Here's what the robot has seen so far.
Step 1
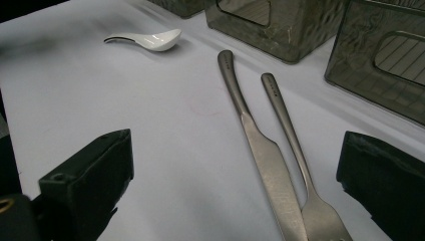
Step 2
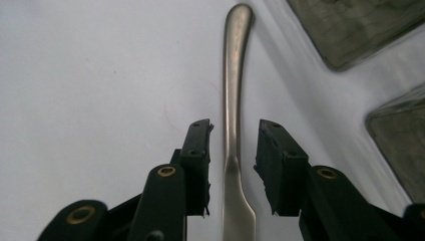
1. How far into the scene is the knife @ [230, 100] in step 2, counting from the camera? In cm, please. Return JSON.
{"estimate_cm": 14.3}
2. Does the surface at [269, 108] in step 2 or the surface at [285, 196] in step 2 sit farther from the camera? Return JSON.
{"estimate": "surface at [269, 108] in step 2"}
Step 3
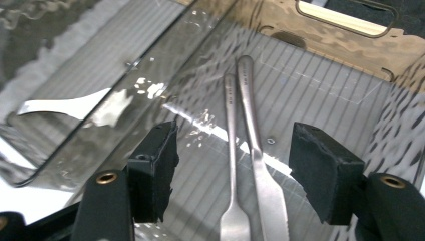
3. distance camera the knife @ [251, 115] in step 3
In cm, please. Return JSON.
{"estimate_cm": 20.8}
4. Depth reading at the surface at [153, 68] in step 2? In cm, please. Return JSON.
{"estimate_cm": 14.9}
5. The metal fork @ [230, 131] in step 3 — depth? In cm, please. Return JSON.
{"estimate_cm": 20.4}
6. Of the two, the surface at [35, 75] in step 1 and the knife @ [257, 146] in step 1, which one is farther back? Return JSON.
{"estimate": "surface at [35, 75] in step 1"}
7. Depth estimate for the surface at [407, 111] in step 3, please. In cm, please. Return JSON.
{"estimate_cm": 15.7}
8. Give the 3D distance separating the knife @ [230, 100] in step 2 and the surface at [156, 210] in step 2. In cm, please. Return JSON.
{"estimate_cm": 10.0}
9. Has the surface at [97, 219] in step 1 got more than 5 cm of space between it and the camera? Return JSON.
{"estimate": true}
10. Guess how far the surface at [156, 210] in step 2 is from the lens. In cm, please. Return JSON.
{"estimate_cm": 5.3}
